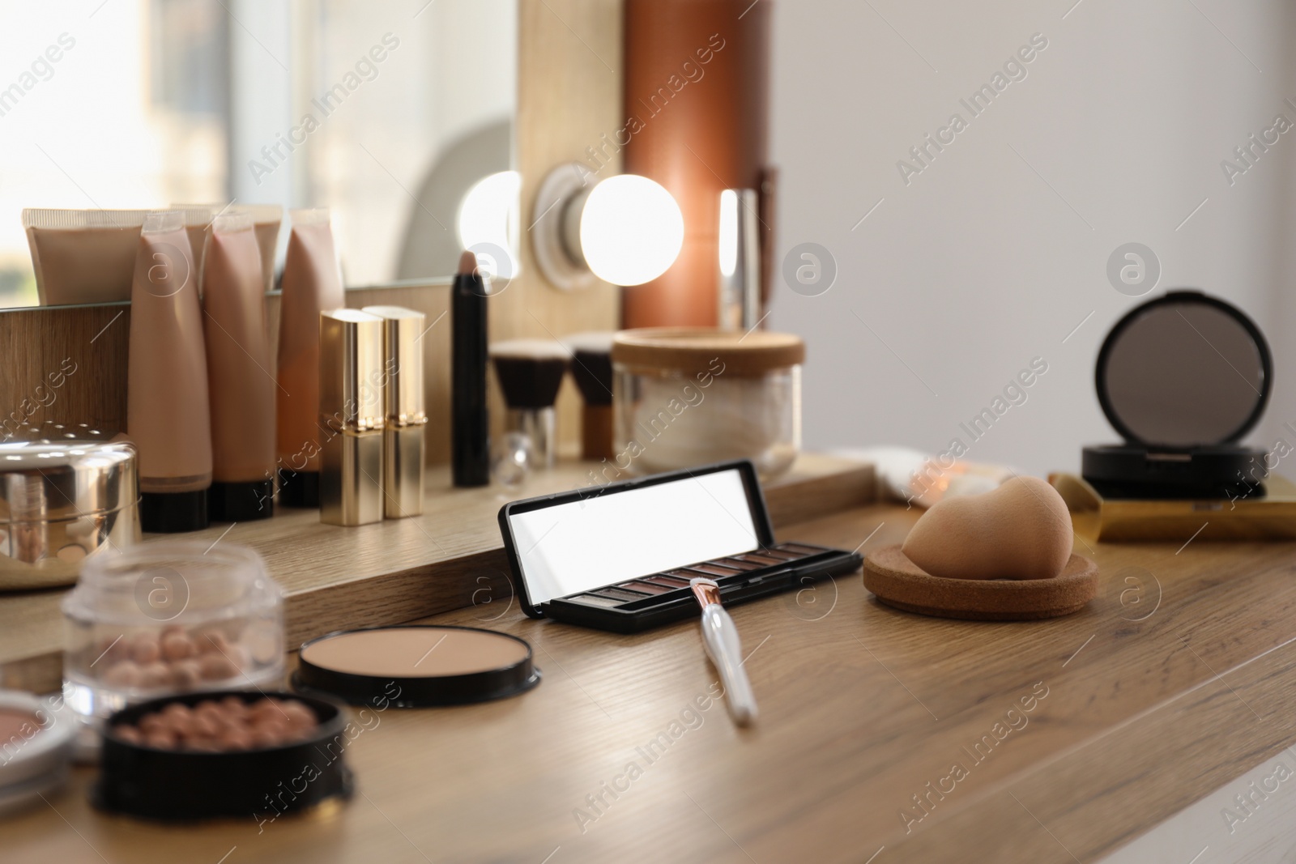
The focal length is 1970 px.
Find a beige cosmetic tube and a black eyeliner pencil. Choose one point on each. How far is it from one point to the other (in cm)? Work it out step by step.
Beige cosmetic tube: at (168, 378), depth ≈ 81.4 cm
Black eyeliner pencil: at (468, 378), depth ≈ 93.8 cm
Gap in the image plane ≈ 11.3 cm
Depth gap = 93.8 - 81.4 = 12.4 cm
Straight-line distance = sqrt(gap in the image plane^2 + depth gap^2) = sqrt(11.3^2 + 12.4^2) = 16.8 cm
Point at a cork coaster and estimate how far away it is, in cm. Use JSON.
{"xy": [978, 592], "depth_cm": 78.9}
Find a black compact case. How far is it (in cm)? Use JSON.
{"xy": [658, 543], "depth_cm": 83.0}
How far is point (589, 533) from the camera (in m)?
0.81
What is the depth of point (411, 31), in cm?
95.7
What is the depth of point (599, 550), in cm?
80.8
